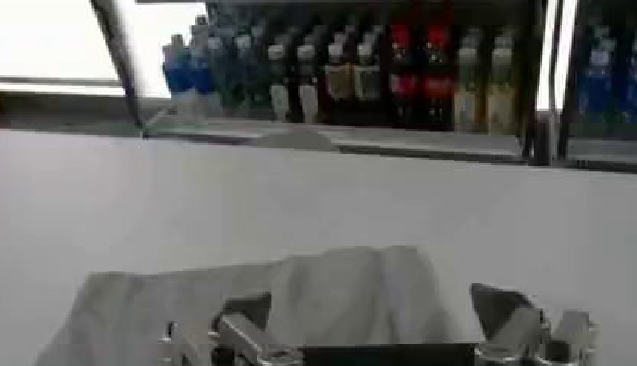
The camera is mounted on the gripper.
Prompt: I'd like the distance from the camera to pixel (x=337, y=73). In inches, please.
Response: 44.6 inches

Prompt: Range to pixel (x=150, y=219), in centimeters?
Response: 31.9 centimeters

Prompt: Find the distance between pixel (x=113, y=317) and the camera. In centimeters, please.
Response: 25.5 centimeters

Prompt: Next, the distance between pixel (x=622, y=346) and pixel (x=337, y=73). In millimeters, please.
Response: 988 millimeters

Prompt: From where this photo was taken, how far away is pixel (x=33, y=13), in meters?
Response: 2.260 meters

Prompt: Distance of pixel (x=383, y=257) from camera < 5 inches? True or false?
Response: false

